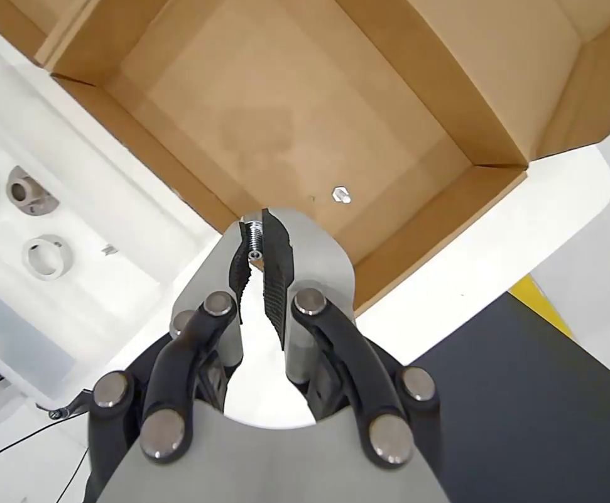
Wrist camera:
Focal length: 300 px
### If you measured straight from the spot at pixel (298, 0) to the spot at pixel (95, 73) with a ruler, what would you get? Give it in millimetres.
189 mm

### Determine whether the spot at pixel (95, 73) or the spot at pixel (560, 404) is closer to the camera.
the spot at pixel (95, 73)

### Tell me the distance from the viewpoint to the spot at pixel (463, 390). Give it in millimetres.
934 mm

### The spot at pixel (283, 31) or the spot at pixel (354, 241), which one's closer?
the spot at pixel (283, 31)

### Range to the spot at pixel (30, 134)? Give it in millimetres.
266 mm

### Kindly provide the distance between the spot at pixel (354, 241) and the spot at pixel (283, 31). Give it in millimetres.
207 mm

